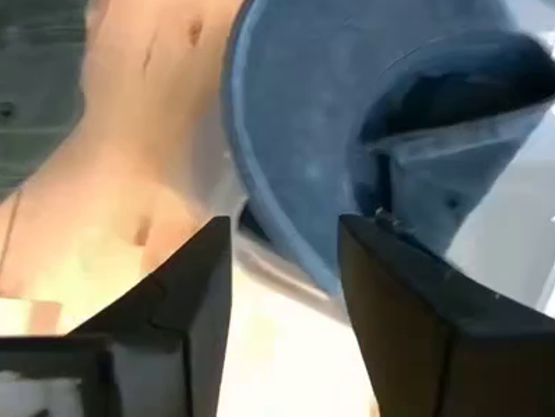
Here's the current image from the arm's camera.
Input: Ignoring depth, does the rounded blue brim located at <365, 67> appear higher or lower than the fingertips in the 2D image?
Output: higher
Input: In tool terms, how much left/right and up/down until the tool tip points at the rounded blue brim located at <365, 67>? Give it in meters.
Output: 0.038 to the right; 0.028 up
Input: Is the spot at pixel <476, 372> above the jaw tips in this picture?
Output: no
